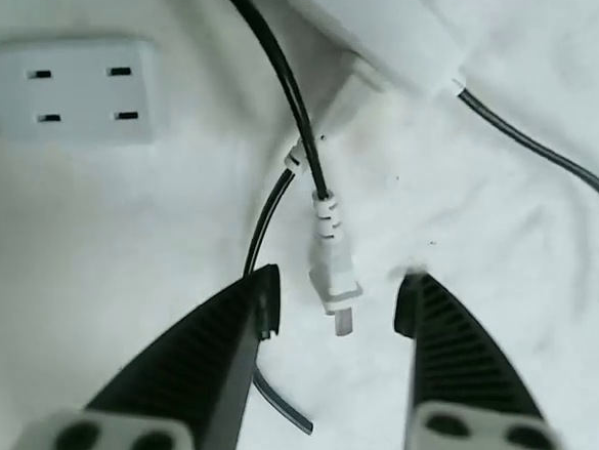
Input: What's the range from the camera to the spot at column 522, row 244 (centimetres)? Roughly is fine.
Output: ~17 cm
Input: which is nearer, the spot at column 132, row 57 or the spot at column 314, row 418
Output: The spot at column 132, row 57
Input: Estimate the distance between the camera and the spot at column 362, row 361. Report lengths in centimetres. Roughly is fine.
Output: ~19 cm
